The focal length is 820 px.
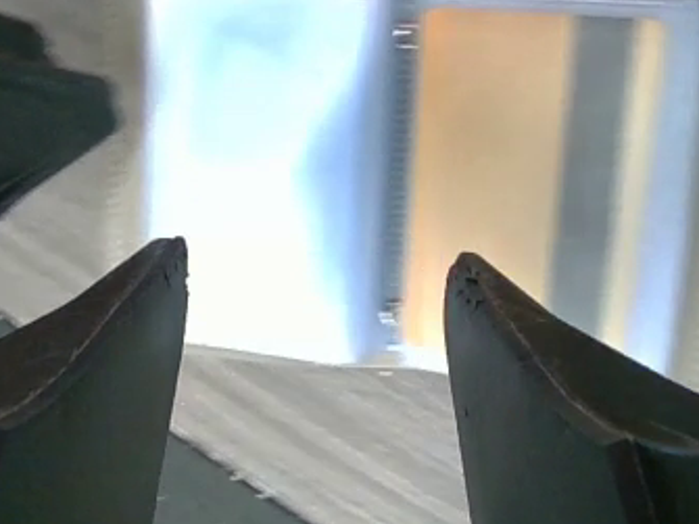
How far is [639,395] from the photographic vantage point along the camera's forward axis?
0.279ft

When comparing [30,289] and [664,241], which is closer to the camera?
[664,241]

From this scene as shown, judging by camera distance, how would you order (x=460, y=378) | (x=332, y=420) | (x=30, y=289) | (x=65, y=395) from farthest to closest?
(x=30, y=289), (x=332, y=420), (x=460, y=378), (x=65, y=395)

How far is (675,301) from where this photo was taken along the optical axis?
19.4cm

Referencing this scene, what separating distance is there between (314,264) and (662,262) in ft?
0.274

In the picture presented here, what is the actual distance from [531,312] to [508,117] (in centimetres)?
8.7

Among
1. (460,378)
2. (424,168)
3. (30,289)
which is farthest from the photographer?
(30,289)

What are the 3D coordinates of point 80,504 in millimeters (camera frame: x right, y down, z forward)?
(-30, 26, 92)

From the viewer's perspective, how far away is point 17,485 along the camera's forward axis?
0.073m

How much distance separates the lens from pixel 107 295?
118 millimetres

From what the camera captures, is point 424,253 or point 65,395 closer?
point 65,395

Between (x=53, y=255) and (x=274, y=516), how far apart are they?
107 millimetres

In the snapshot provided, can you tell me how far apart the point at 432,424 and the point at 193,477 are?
0.084 meters

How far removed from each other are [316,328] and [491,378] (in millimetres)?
109

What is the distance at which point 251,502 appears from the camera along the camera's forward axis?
0.856 ft

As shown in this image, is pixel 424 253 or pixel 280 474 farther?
pixel 280 474

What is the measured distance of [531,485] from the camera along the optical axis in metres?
0.092

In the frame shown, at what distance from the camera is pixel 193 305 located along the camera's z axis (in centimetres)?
22.3

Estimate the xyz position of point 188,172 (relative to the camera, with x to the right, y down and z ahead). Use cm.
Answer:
(-4.3, -2.4, 21.4)

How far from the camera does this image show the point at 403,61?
19.1cm

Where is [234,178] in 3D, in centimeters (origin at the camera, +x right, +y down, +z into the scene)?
(-3.0, -2.2, 21.1)

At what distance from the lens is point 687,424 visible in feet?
0.245

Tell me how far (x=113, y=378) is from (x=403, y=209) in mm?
113
